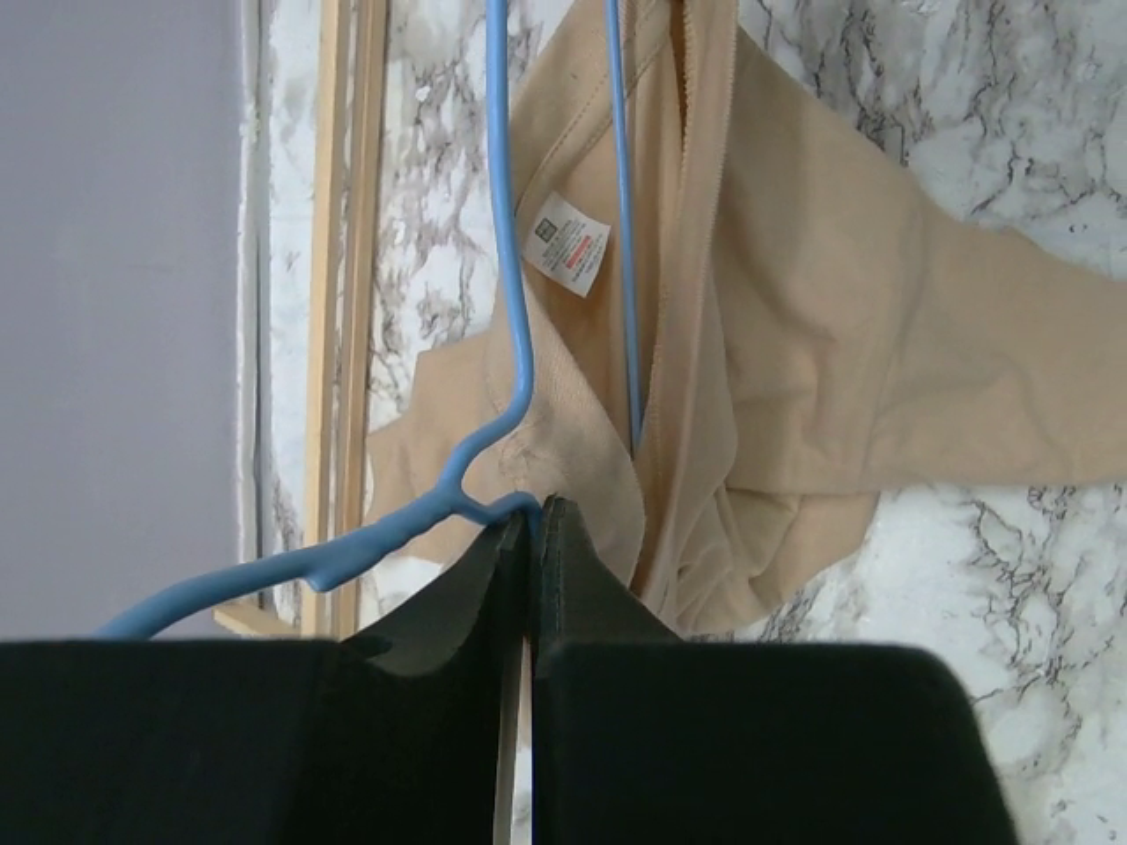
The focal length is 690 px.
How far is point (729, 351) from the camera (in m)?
0.32
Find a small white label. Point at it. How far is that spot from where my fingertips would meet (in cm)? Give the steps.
Where the fingertips would meet: pixel (536, 517), depth ≈ 14.9 cm
Small white label: pixel (566, 245), depth ≈ 21.7 cm
Forward = object depth − fingertip depth = 21.7 − 14.9 = 6.8 cm
Right of the fingertips ≈ 0.6 cm
Down from the fingertips ≈ -7.7 cm
Total distance = √(forward² + right² + down²) = √(6.8² + 0.6² + (-7.7)²) = 10.3 cm
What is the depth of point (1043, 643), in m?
0.31
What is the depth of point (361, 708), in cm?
3.7
